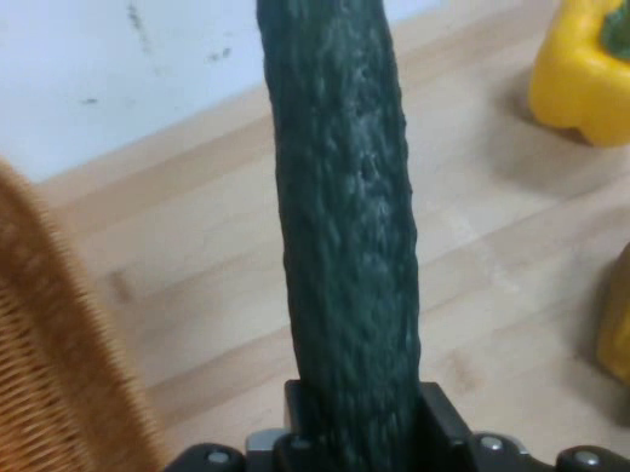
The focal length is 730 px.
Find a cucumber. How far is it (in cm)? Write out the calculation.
Pixel: (330, 61)
Endpoints: (286, 272), (416, 259)
Size in the image = √((416 - 286)² + (272 - 259)²) = 131 px
Physical size ≈ 2.8 cm
Depth = focal length × physical size / size in the image = 730 × 2.8 / 131 = 15.6 cm
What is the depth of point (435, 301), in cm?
39.0
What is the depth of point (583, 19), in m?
0.347
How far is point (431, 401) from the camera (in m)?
0.160
